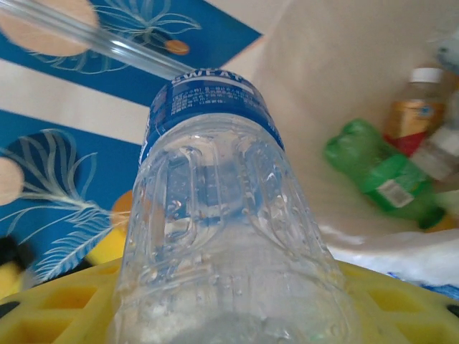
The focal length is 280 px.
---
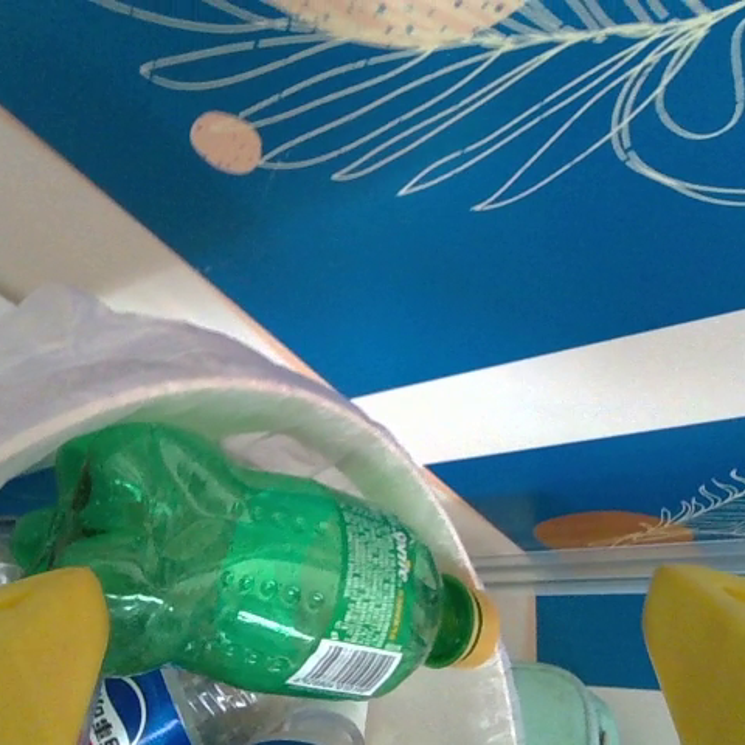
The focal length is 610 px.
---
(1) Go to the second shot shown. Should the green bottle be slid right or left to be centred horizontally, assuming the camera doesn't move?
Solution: right
